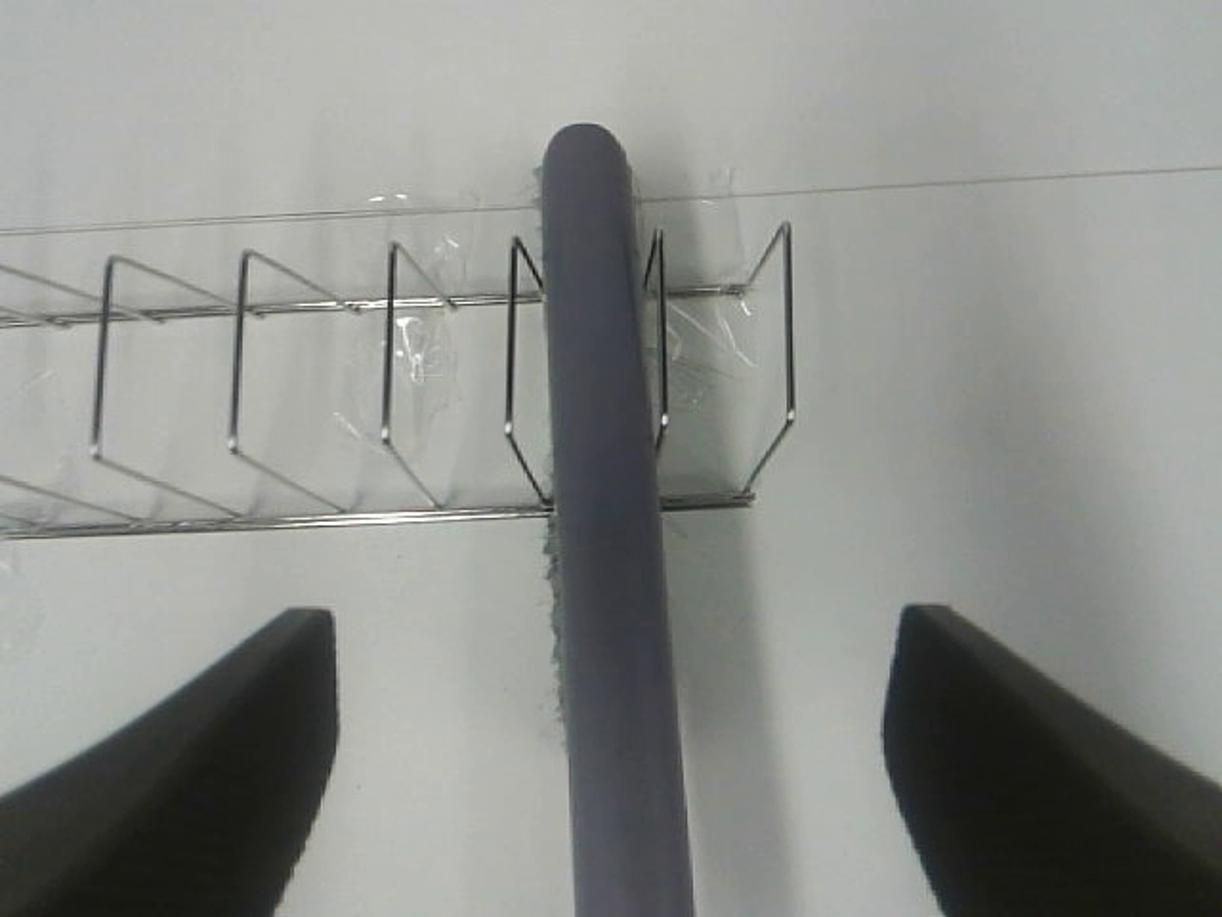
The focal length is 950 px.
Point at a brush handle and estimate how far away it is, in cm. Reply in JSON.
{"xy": [604, 476], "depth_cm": 25.5}
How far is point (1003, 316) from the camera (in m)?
0.362
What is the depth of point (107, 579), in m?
0.350
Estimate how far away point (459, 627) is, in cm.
34.6
